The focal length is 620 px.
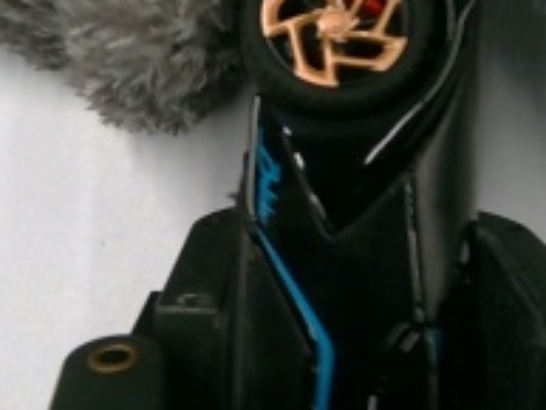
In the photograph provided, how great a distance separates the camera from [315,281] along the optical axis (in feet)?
0.201

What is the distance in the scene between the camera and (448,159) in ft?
0.207

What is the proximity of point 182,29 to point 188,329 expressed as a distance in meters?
0.039

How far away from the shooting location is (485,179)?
13.4 cm

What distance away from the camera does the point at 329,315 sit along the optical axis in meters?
0.061

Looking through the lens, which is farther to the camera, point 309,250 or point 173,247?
point 173,247

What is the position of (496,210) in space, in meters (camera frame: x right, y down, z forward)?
(0.049, 0.001, 0.133)

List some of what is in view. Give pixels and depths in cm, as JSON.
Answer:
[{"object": "wheel", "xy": [335, 18], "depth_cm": 5.9}]

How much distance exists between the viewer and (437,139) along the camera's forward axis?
61 mm

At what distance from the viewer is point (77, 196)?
0.135 m

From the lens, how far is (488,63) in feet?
0.455

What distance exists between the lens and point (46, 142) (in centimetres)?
13.8

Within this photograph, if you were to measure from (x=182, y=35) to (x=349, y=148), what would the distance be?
34 mm

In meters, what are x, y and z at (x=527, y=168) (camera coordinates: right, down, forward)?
(0.057, -0.008, 0.134)

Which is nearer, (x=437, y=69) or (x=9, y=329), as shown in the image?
(x=437, y=69)

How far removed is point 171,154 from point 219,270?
0.209ft
